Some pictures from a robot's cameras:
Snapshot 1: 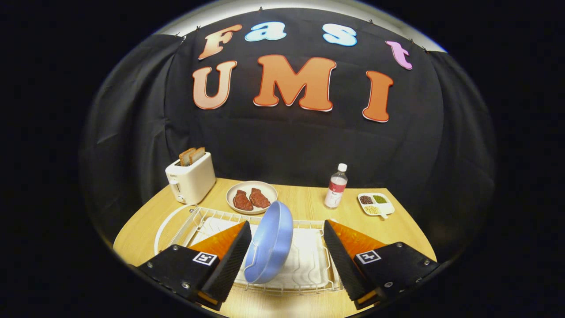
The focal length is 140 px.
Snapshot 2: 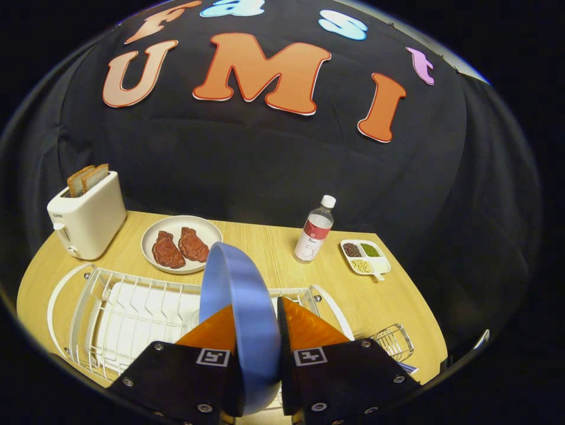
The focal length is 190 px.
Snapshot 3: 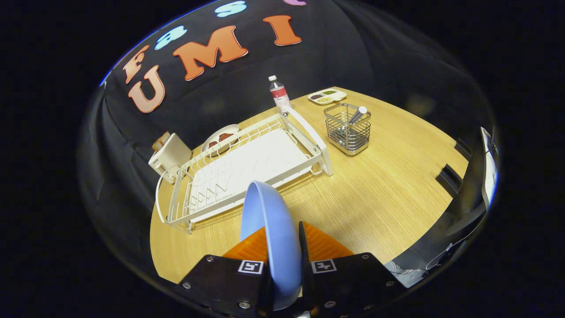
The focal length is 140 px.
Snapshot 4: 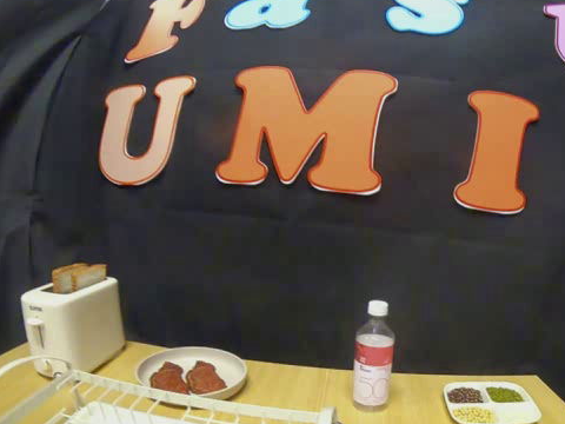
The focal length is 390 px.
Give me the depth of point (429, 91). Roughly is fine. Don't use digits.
Seven hundred twenty-eight millimetres.
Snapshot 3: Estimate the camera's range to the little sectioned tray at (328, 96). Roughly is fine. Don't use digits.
Five hundred ninety-one millimetres.
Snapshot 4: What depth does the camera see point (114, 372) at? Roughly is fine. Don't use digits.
Six hundred five millimetres.
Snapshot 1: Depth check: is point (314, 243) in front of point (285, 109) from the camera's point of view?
Yes.
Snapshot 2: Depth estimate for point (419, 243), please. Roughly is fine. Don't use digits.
Seven hundred sixty-five millimetres.
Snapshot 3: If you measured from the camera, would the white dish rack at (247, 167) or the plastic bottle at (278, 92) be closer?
The white dish rack.
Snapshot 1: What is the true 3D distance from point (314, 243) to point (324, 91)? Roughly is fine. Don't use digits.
Six hundred forty-six millimetres.
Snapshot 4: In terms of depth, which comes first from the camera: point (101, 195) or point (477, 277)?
Point (477, 277).
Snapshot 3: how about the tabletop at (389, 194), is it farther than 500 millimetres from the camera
No.
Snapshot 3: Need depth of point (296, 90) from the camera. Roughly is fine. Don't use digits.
Seven hundred millimetres.
